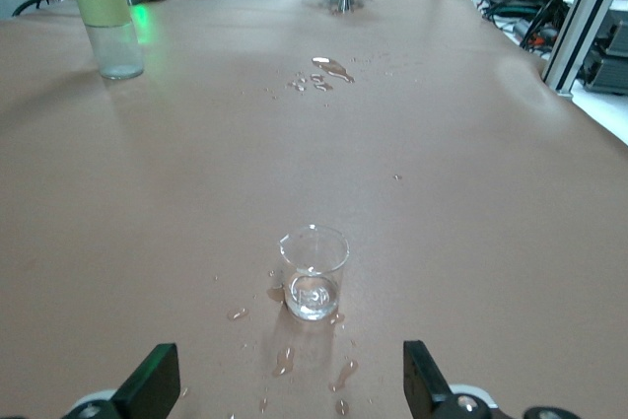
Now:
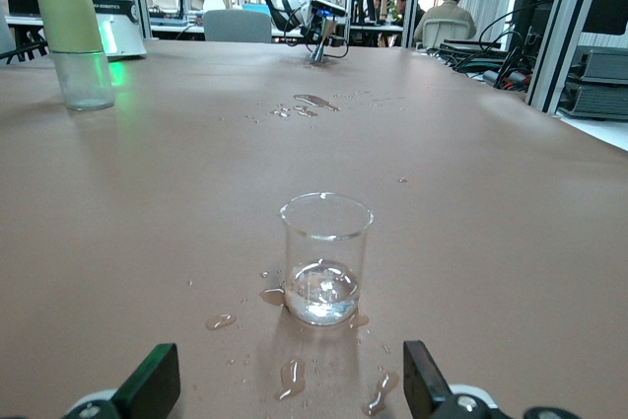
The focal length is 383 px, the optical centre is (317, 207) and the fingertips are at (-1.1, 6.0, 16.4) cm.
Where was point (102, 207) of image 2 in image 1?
[143, 199]
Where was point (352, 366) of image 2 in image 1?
[327, 354]
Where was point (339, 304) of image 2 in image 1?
[322, 306]
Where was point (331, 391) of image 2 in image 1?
[310, 372]
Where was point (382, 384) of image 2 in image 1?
[345, 369]
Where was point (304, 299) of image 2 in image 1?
[296, 301]
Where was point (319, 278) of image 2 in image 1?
[310, 286]
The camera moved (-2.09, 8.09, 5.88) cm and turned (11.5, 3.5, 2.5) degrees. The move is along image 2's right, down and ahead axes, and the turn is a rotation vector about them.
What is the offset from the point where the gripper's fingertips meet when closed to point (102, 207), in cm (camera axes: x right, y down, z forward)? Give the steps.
Same point in image 1: (143, 199)
Lens distortion: small
With the camera's turn undone = (143, 199) rotated by (-11.5, -3.5, -2.5) degrees = (112, 286)
Disparity in y = 286 - 207 = 79 px
Pixels from centre = 286 - 207 = 79 px
Depth = (focal length × move down - pixels from centre × move ahead) / disparity = (383 × 8.09 - 79 × 5.88) / 79 = (3098.47 - 464.52) / 79 = 2633.95 / 79 = 33.3 cm
Right of the camera ≈ -18.9 cm
Down from the camera ≈ 0.0 cm
Offset = (right, down, depth) - fingertips = (-18.9, 0.0, 33.3) - (-1.1, 6.0, 16.4) = (-17.8, -6.0, 16.9) cm
Would the fingertips close on that exact spot? no
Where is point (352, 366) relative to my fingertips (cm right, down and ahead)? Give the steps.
Same point in image 1: (327, 354)
Lens distortion: small
With the camera's turn undone = (327, 354) rotated by (-11.5, -3.5, -2.5) degrees = (312, 451)
Disparity in y = 451 - 366 = 85 px
Pixels from centre = 451 - 207 = 244 px
Depth = (focal length × move down - pixels from centre × move ahead) / disparity = (383 × 8.09 - 244 × 5.88) / 85 = (3098.47 - 1434.72) / 85 = 1663.75 / 85 = 19.6 cm
Right of the camera = (x - centre x) × depth / focal length = (352 - 317) × 19.6 / 383 = 1.8 cm
Down from the camera = (y - centre y) × depth / focal length = (366 - 207) × 19.6 / 383 = 8.1 cm
Offset = (right, down, depth) - fingertips = (1.8, 8.1, 19.6) - (-1.1, 6.0, 16.4) = (2.9, 2.1, 3.2) cm
Would the fingertips close on that exact spot? no
